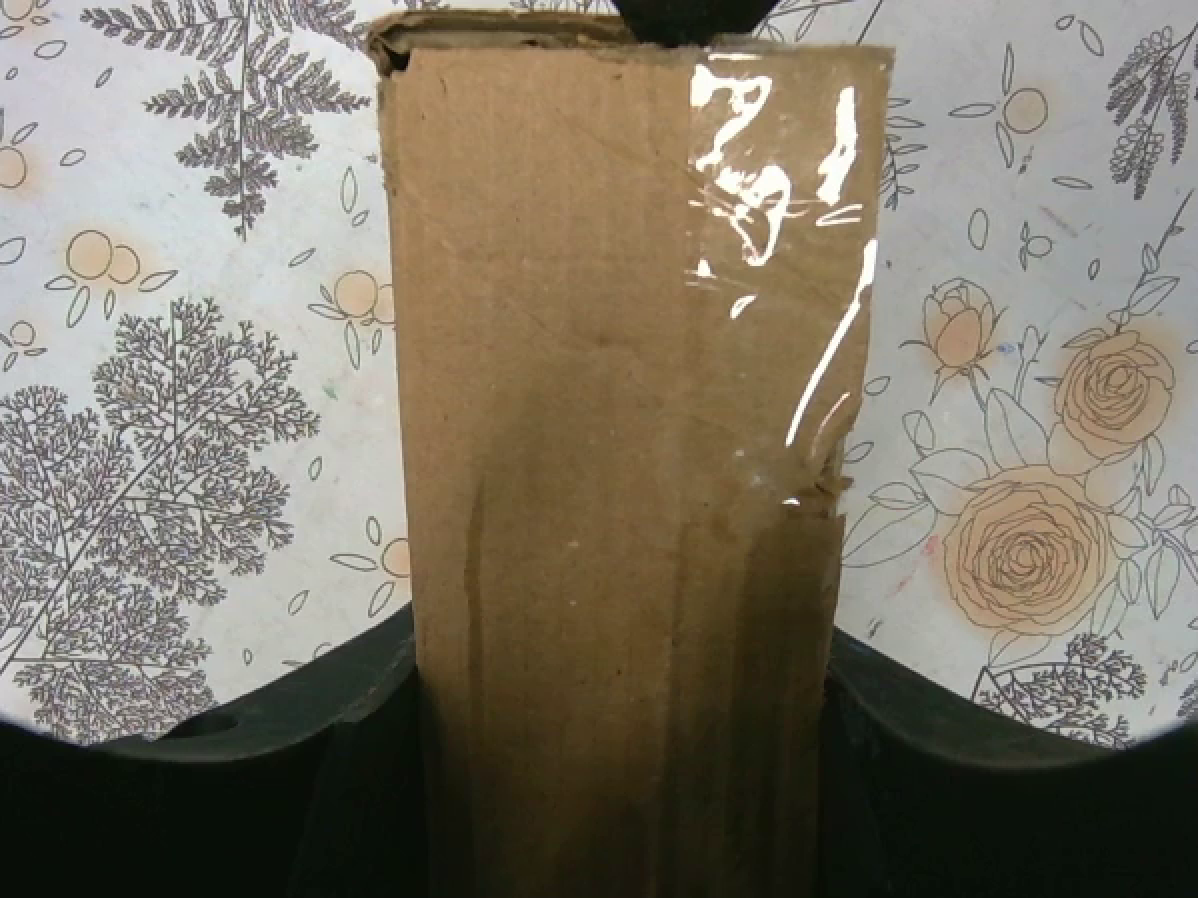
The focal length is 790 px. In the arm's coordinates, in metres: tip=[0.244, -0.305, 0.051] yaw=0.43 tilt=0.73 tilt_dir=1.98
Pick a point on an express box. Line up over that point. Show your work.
Express box: at (601, 501)
Going straight down, the gripper lands at: (617, 582)
Offset right in the picture ≈ -0.001 m
Offset up in the picture ≈ 0.026 m
Picture right, in the arm's axes = (cos(yaw), sin(yaw)) = (cos(0.43), sin(0.43)) = (0.909, 0.417)
Picture up, in the arm's axes = (-sin(yaw), cos(yaw)) = (-0.417, 0.909)
Move = offset right × picture right + offset up × picture up = -0.001 × (0.909, 0.417) + 0.026 × (-0.417, 0.909) = (-0.012, 0.023) m
Target = tip + move = (0.244, -0.305) + (-0.012, 0.023) = (0.232, -0.282) m
Distance to move = √((-0.012)² + 0.023²) = 0.026 m
Lined up already (within 0.02 m)? 0.026 ≥ 0.02, so no
